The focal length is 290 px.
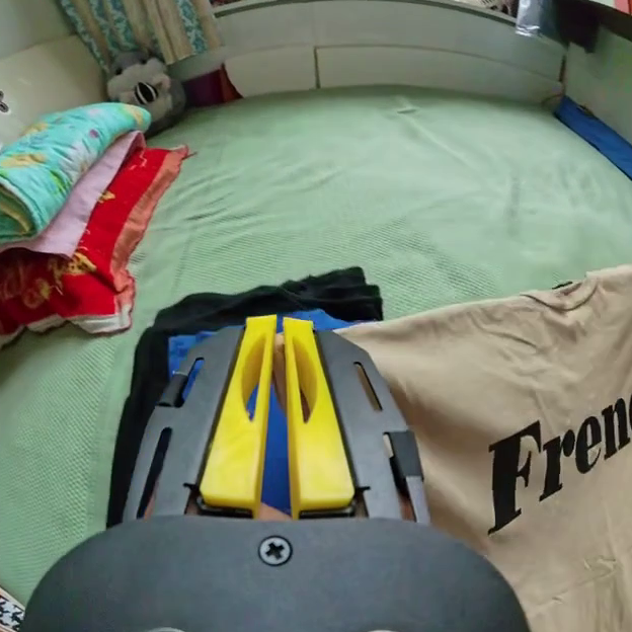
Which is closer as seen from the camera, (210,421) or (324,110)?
(210,421)

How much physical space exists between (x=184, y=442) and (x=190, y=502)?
1.7 cm

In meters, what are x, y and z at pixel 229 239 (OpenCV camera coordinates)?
(-0.123, -0.112, 0.392)

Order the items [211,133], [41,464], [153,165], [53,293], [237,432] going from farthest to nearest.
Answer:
[211,133] → [153,165] → [53,293] → [41,464] → [237,432]

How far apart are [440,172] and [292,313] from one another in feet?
1.376

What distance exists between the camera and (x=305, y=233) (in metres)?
0.380

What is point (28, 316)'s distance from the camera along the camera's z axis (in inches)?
11.95

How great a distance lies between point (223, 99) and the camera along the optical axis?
83.9 cm

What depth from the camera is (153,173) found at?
0.487m

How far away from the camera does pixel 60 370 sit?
0.281 meters

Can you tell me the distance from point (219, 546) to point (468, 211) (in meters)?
0.475

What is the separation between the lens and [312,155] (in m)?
0.521

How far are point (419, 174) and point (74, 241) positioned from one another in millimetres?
568

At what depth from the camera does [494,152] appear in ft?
1.708

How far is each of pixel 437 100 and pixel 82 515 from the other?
124.0 cm

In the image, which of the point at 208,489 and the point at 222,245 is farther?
the point at 222,245

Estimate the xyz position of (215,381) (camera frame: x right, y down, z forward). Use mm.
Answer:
(-32, 21, 85)

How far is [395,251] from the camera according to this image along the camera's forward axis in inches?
13.50

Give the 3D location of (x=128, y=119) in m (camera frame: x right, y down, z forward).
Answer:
(-0.362, -0.410, 0.416)

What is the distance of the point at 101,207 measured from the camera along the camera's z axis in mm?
367

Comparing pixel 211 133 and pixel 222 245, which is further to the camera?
pixel 211 133

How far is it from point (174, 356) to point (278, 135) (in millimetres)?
601

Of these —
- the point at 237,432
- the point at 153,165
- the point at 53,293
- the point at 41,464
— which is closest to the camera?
the point at 237,432
